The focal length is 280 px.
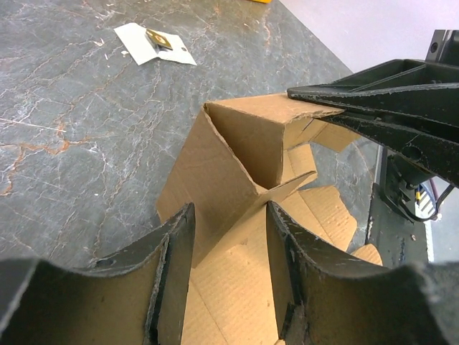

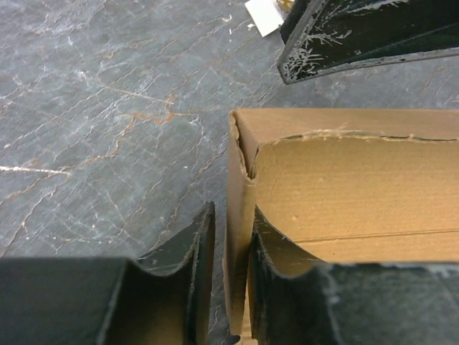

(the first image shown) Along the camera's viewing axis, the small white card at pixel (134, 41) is 11.8 inches out.
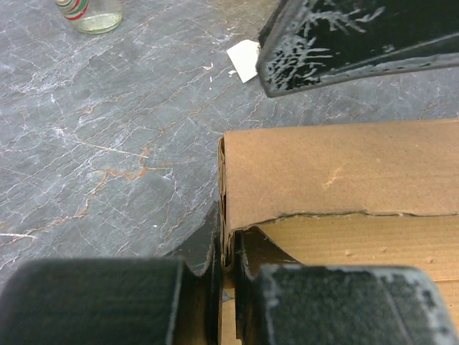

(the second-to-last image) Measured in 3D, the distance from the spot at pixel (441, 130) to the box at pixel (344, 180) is 2.5 inches.
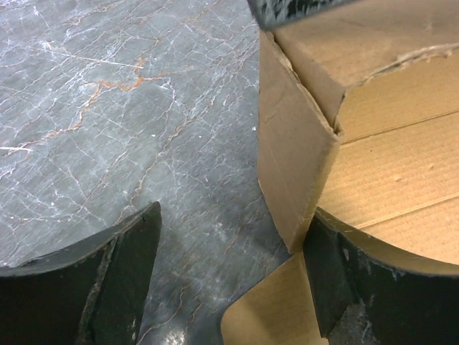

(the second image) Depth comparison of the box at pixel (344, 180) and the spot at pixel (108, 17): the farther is the spot at pixel (108, 17).
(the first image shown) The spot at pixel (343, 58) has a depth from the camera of 26.6 inches.
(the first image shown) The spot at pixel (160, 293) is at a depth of 3.1 inches.
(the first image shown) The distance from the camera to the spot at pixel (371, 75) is 7.2 inches.
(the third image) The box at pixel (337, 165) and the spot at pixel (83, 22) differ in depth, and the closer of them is the box at pixel (337, 165).
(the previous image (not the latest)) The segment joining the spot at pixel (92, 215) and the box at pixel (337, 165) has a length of 6.4 inches.
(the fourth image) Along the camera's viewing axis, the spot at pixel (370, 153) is 6.4 inches out.
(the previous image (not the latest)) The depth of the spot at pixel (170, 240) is 7.2 inches.
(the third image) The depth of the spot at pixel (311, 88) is 3.4 inches.
